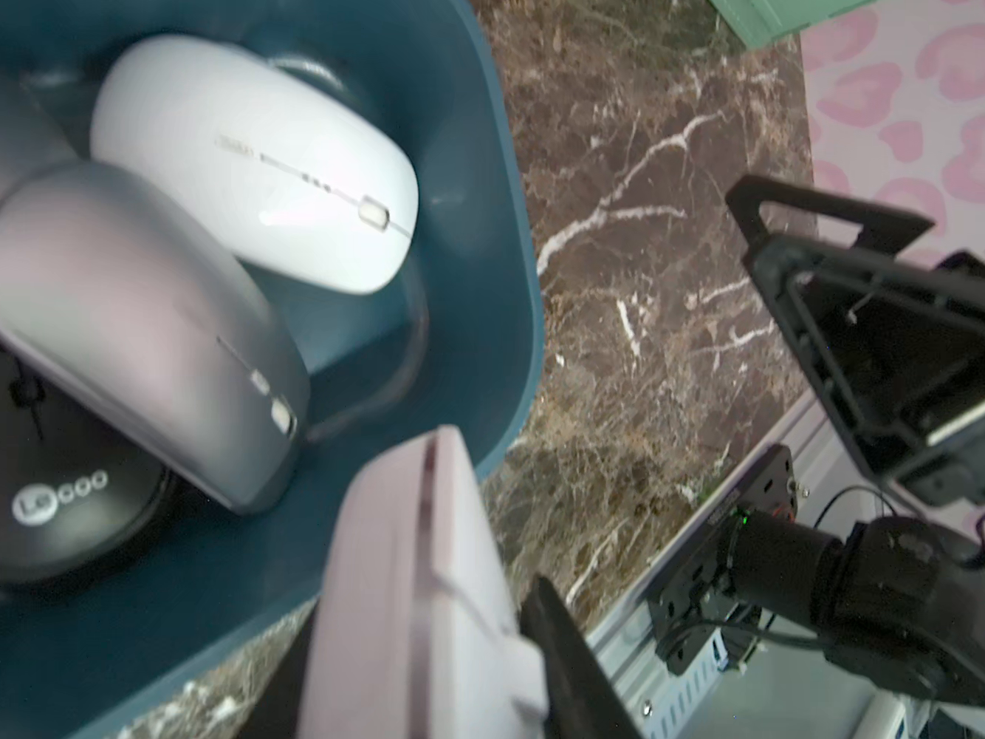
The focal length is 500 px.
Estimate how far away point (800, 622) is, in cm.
32.6
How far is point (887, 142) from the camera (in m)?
0.475
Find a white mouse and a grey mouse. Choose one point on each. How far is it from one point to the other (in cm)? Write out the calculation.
White mouse: at (280, 170), depth ≈ 15.6 cm
Grey mouse: at (108, 290), depth ≈ 12.0 cm
Difference in the image plane ≈ 4.8 cm
Depth difference = 15.6 − 12.0 = 3.6 cm
Total distance = √(difference in the image plane² + depth difference²) = √(4.8² + 3.6²) = 6.0 cm
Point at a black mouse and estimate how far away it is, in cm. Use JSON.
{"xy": [35, 487], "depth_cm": 12.8}
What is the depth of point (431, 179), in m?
0.197
